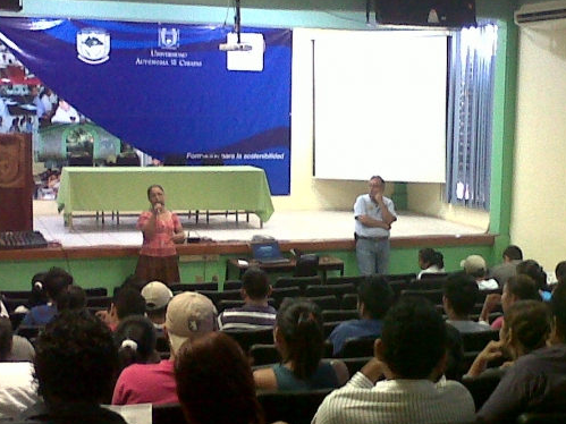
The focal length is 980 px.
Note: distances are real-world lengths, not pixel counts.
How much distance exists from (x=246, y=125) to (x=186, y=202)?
2250mm

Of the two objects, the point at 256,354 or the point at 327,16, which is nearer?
the point at 256,354

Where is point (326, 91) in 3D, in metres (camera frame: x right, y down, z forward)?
(0.58, -1.61, 13.02)

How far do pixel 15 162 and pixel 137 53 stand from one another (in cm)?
382

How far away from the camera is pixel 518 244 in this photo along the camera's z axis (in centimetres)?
1049

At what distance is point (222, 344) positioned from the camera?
7.35ft

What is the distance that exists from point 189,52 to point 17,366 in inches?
399

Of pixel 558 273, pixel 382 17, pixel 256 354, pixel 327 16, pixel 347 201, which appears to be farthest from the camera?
pixel 347 201

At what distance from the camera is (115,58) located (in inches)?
490

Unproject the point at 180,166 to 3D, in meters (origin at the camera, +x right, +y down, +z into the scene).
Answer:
(-1.23, -0.56, 12.03)

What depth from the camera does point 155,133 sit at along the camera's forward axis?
12.7m

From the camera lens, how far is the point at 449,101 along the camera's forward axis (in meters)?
12.4

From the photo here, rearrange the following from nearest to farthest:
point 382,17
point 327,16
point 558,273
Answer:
1. point 558,273
2. point 382,17
3. point 327,16

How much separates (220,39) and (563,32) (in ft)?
16.0

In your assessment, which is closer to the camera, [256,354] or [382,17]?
[256,354]

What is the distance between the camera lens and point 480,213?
1160cm

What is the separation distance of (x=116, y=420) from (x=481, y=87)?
9.94 m

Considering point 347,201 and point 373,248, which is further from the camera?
point 347,201

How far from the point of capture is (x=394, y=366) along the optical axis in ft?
8.00

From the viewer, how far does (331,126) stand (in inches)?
515

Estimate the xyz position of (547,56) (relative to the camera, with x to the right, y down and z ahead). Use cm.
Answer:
(275, -163, 998)

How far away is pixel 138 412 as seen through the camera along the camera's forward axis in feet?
8.83

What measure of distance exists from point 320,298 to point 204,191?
18.5ft
